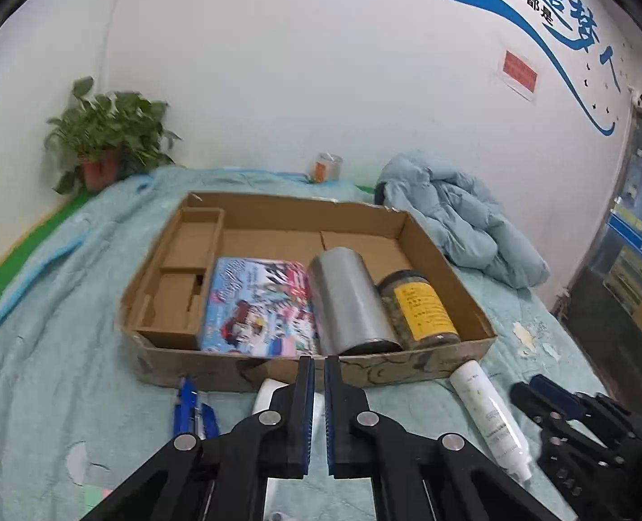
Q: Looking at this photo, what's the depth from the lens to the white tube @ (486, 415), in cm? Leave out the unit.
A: 25.6
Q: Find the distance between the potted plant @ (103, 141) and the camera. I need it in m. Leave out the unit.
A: 0.544
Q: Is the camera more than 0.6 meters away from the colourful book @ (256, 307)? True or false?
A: false
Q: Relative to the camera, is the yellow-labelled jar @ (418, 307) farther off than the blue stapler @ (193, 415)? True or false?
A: true
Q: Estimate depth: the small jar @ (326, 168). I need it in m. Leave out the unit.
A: 0.894
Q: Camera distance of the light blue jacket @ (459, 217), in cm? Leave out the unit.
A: 57.5
